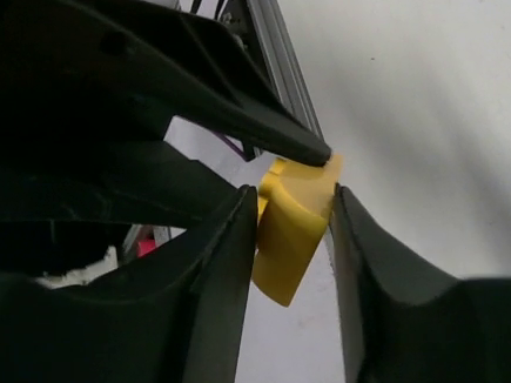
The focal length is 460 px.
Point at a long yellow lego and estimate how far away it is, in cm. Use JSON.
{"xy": [295, 194], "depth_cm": 13.8}
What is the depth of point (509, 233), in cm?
27.9
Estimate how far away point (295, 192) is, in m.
0.140
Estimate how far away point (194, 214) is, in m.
0.166
